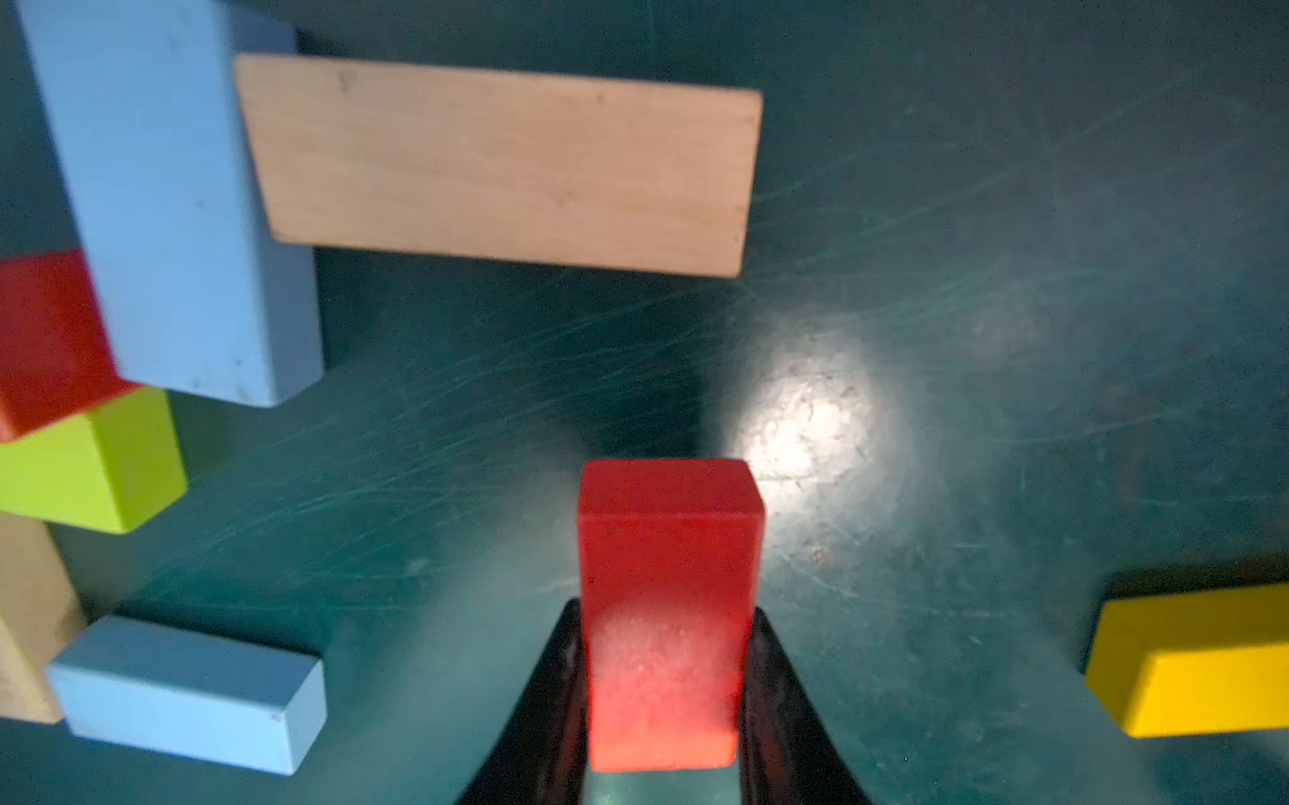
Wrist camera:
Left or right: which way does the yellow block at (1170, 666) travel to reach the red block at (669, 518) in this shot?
left
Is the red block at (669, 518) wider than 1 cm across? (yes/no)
yes
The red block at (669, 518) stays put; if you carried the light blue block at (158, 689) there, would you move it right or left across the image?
right
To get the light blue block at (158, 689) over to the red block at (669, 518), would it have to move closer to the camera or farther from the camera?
closer
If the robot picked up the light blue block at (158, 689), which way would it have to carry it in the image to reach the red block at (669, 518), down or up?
up
